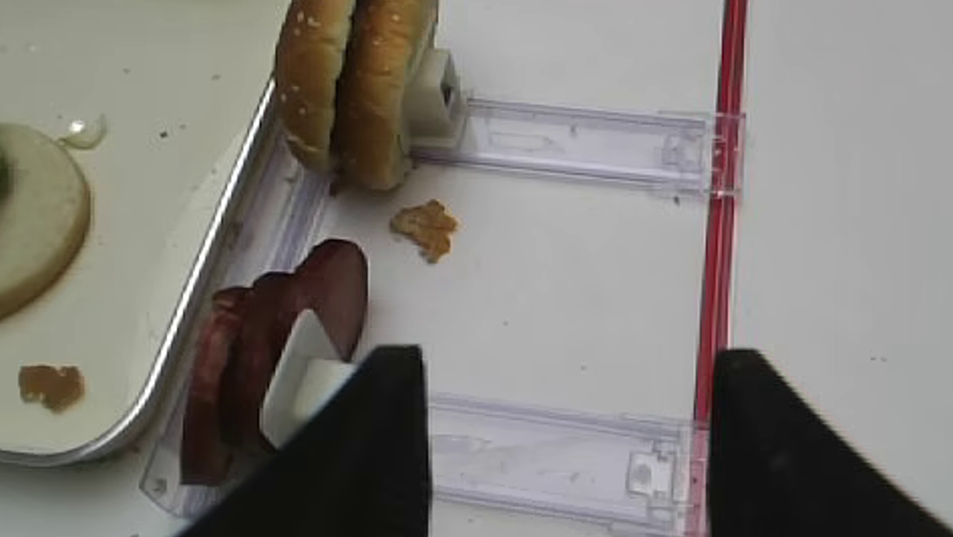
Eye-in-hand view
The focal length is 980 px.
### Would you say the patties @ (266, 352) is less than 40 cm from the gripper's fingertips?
yes

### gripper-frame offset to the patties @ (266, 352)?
left by 9.1 cm, down by 9.2 cm, forward by 15.6 cm

